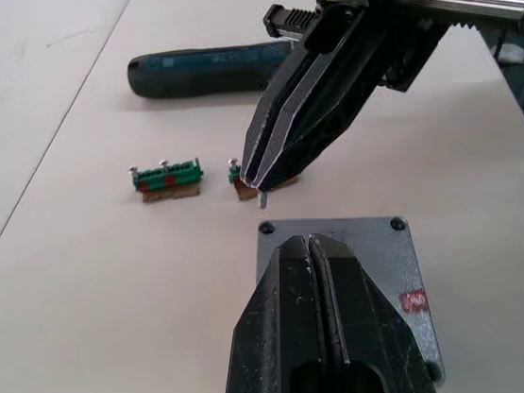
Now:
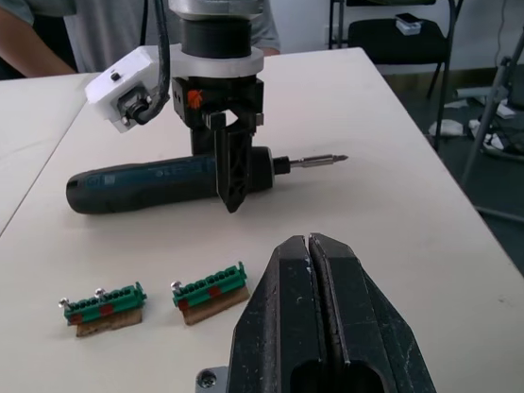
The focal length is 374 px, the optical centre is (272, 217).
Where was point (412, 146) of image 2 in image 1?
[472, 56]
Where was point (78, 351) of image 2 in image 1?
[145, 216]
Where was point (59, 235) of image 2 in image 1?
[120, 115]
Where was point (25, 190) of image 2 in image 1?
[84, 72]
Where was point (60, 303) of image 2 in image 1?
[130, 170]
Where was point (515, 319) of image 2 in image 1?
out of view
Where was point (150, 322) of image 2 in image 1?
[207, 195]
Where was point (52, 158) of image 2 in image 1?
[107, 42]
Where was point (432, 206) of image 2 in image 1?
[484, 116]
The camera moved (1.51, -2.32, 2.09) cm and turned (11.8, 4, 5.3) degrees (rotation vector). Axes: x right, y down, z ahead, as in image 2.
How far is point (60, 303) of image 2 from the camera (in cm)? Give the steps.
Match in image 1: (130, 170)
Lens distortion: small
With the camera's turn undone = (130, 170) rotated by (-11.8, -4, -5.3) degrees = (99, 262)
Parallax in y = 262 − 303 = -41 px
Pixels from centre = 262 − 217 = 45 px
Depth = (focal length × move down − pixels from centre × move ahead) ÷ parallax = (374 × (-2.32) − 45 × 2.09) ÷ (-41) = (-867.68 − 94.05) ÷ (-41) = -961.73 ÷ (-41) = 23.5 cm
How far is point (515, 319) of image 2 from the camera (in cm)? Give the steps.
Match in image 1: out of view, so can't triangulate
Depth ≈ 22.3 cm
